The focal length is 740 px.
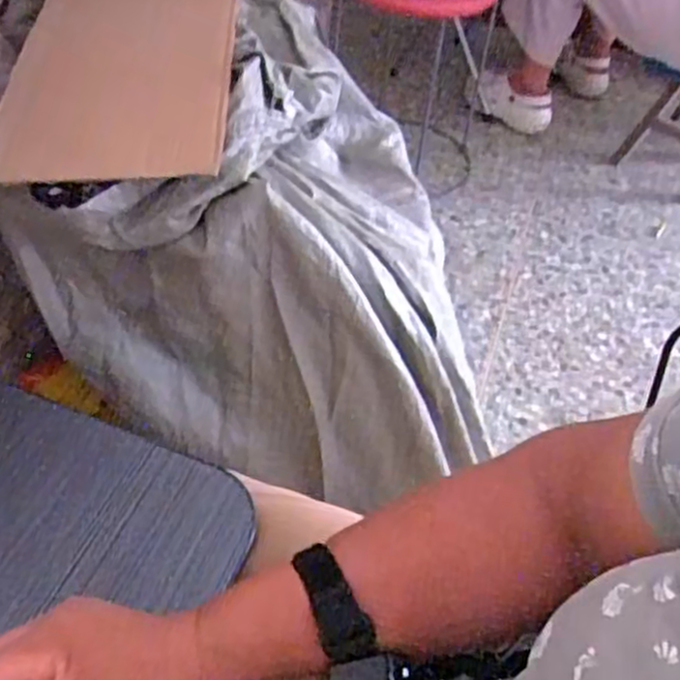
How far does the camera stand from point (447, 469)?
77.6cm

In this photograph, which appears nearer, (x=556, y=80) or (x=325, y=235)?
(x=325, y=235)

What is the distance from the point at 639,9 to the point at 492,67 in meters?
0.605

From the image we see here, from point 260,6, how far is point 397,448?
0.549 metres

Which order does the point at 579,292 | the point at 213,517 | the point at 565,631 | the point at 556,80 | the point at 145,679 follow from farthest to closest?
the point at 556,80 > the point at 579,292 > the point at 213,517 > the point at 145,679 > the point at 565,631

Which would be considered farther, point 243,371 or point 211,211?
point 243,371

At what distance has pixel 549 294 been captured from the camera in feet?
4.763

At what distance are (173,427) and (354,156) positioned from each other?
0.423 metres

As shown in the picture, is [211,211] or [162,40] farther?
[162,40]

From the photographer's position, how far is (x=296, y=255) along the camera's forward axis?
63.7 centimetres

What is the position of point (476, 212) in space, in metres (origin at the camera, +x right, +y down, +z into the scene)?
(0.302, -0.287, 1.647)

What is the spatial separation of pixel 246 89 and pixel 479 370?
2.540 feet

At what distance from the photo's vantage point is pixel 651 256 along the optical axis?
5.129 ft

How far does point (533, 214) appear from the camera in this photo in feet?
5.419

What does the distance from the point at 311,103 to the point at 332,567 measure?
0.499 metres

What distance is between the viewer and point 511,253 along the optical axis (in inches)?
60.85

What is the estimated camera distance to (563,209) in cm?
166.7

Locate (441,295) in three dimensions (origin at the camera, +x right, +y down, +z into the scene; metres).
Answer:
(0.107, -0.049, 0.793)

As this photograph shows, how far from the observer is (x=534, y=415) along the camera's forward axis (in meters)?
1.233

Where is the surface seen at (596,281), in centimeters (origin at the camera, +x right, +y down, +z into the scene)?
(50.2, -11.8, 148.4)

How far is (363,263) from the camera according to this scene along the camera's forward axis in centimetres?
69.3

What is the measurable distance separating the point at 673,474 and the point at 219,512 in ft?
1.022

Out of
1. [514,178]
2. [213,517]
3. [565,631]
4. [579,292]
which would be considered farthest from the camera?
[514,178]
